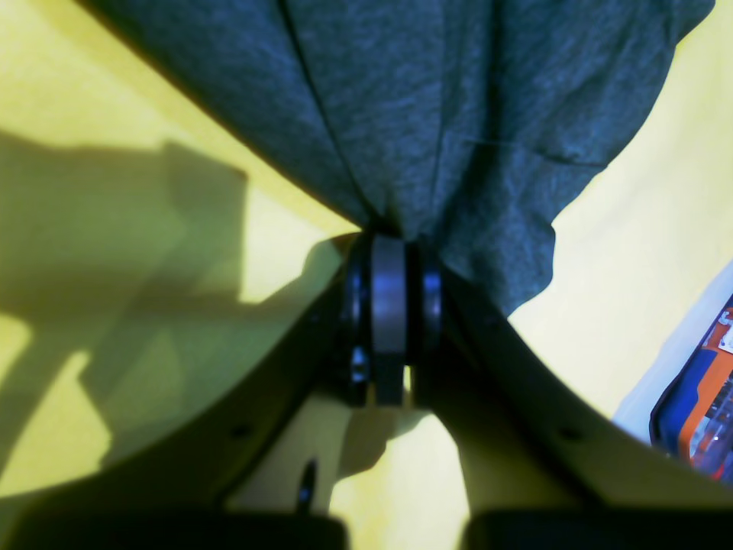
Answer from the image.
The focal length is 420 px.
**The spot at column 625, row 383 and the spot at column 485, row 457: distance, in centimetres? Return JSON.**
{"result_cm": 23.2}

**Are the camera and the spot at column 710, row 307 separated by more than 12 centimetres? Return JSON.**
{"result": true}

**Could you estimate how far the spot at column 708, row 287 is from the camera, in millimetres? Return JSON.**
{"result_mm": 276}

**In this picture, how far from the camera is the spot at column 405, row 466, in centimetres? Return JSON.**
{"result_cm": 15.5}

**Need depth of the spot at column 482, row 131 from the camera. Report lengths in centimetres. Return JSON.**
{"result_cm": 11.3}

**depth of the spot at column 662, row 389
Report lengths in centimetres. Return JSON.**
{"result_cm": 30.4}

